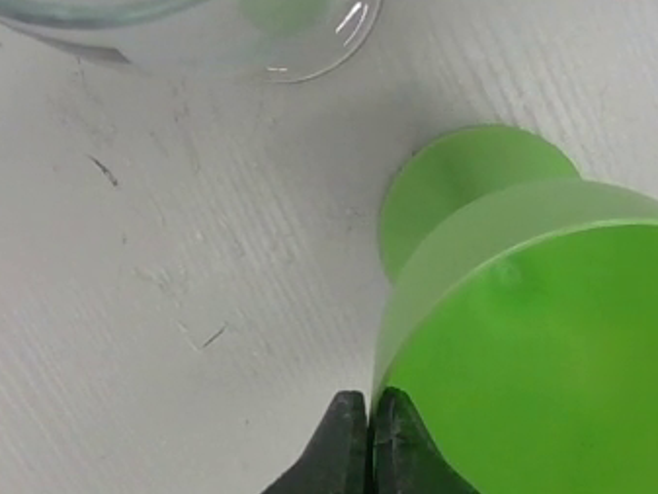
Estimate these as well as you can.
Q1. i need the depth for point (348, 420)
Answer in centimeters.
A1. Approximately 12.4 cm

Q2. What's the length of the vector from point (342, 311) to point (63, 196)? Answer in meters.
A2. Approximately 0.106 m

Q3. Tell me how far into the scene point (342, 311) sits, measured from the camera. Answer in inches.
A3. Approximately 12.1 in

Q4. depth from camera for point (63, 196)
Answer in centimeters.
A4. Approximately 30.1 cm

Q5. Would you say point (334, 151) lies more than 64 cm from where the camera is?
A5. No

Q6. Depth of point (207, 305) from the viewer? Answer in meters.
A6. Approximately 0.307 m

